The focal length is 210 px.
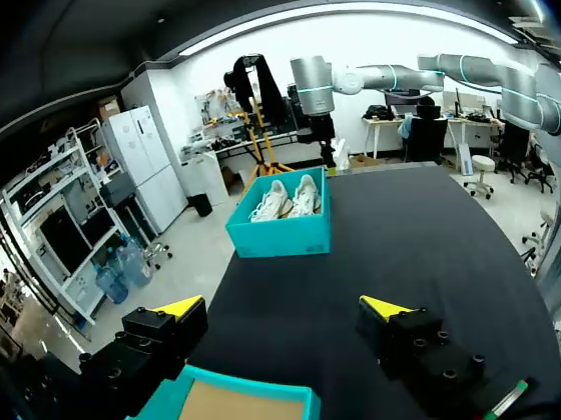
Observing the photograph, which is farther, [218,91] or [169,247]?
[218,91]

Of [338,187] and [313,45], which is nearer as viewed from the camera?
[338,187]

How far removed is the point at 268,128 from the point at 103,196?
2300 millimetres

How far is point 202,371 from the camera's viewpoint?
0.804ft

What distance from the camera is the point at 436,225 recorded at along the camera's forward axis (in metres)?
0.567

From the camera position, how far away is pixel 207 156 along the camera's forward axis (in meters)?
2.927

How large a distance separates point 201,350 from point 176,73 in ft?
13.457

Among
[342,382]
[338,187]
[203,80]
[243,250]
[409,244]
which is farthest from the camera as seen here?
[203,80]

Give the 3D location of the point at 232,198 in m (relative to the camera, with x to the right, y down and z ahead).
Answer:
(-0.730, -0.180, 3.196)

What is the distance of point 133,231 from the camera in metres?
2.325

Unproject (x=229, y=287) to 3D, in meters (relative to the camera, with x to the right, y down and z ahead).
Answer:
(-0.150, 0.228, 0.583)

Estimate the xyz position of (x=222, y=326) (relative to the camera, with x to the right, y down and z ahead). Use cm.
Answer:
(-14.8, 29.5, 46.6)

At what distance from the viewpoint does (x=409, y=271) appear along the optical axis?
0.462 m

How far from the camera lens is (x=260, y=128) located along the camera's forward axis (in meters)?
2.493

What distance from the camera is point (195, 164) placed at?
300.2 centimetres

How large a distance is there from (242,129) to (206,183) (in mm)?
972

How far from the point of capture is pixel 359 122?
2.887 metres

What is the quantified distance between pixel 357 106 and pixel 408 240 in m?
2.854

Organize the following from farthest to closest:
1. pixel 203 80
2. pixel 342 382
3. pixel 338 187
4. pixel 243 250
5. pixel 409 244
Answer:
pixel 203 80 > pixel 338 187 > pixel 243 250 > pixel 409 244 > pixel 342 382

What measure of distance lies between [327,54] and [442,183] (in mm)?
2725

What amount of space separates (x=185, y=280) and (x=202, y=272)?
194mm

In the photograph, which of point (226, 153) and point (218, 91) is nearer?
point (218, 91)

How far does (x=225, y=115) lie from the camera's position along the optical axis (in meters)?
3.206
